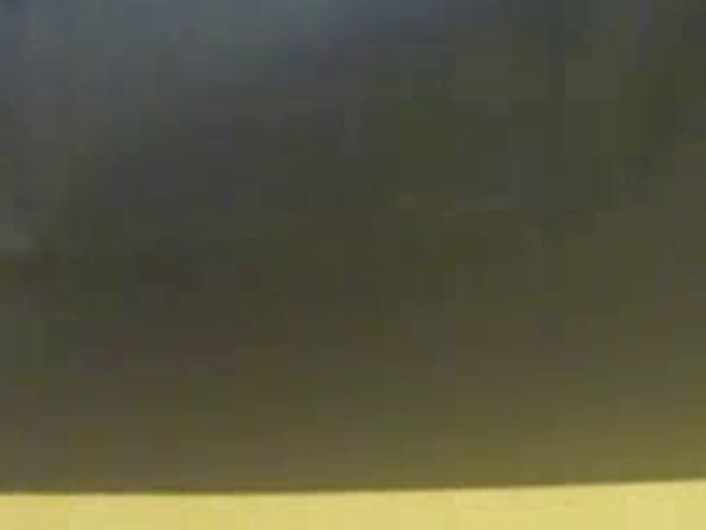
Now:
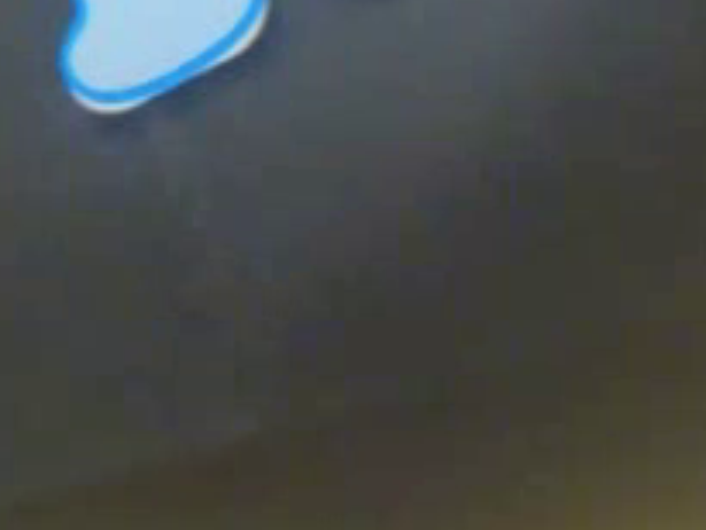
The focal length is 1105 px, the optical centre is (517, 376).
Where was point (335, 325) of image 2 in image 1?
[99, 192]
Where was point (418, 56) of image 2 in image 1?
[236, 9]
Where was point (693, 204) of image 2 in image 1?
[386, 169]
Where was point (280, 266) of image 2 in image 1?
[77, 138]
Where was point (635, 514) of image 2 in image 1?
[271, 399]
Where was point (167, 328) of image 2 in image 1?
out of view
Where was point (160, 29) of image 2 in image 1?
out of view
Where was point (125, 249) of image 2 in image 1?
out of view
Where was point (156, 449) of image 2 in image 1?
out of view
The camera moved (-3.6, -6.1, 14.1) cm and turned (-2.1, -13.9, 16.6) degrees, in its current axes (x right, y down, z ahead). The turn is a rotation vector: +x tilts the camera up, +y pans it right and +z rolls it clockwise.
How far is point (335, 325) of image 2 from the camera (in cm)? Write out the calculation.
Match in image 1: (99, 192)
Lens distortion: too large to triangulate
Depth by eye ≈ 47.2 cm
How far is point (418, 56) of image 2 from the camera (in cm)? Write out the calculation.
Match in image 1: (236, 9)
Lens distortion: too large to triangulate
Depth by eye ≈ 40.7 cm
